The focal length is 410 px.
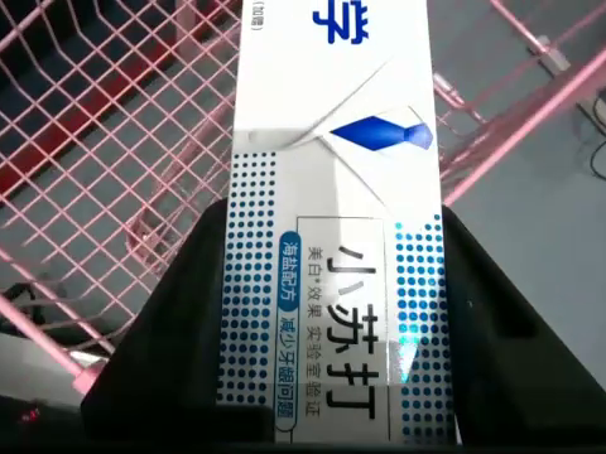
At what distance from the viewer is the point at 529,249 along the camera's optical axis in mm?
1090

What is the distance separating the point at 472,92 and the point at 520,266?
0.474m

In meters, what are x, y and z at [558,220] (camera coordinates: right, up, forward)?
(0.666, 0.018, 1.110)

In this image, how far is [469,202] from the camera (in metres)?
1.077

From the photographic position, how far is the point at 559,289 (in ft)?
3.582

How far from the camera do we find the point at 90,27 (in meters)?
0.839

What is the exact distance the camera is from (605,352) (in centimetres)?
109.5

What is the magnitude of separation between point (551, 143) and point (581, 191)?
151 millimetres

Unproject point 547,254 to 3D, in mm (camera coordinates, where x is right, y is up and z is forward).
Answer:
(628, -70, 1096)

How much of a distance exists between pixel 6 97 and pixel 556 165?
4.287 ft

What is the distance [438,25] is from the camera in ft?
3.674

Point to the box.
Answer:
(330, 150)

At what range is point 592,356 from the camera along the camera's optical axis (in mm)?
1088

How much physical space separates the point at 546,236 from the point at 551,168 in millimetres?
183

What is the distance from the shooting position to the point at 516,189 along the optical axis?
1.101 m
